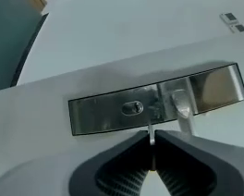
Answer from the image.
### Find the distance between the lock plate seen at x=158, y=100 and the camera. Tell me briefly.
Approximately 22.8 cm.

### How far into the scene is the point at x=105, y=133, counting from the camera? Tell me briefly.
25.8 cm or so.

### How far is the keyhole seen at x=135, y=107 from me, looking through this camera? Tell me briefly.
The keyhole seen at x=135, y=107 sits about 23.9 cm away.

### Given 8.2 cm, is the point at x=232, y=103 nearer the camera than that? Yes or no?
No

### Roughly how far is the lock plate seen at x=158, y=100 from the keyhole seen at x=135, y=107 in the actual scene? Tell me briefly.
That's roughly 4.1 cm.

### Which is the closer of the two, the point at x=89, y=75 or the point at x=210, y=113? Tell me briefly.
Closer: the point at x=210, y=113

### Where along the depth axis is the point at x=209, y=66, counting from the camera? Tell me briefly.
Somewhere near 21.1 cm.

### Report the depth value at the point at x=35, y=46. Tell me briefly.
That's 105.6 cm.

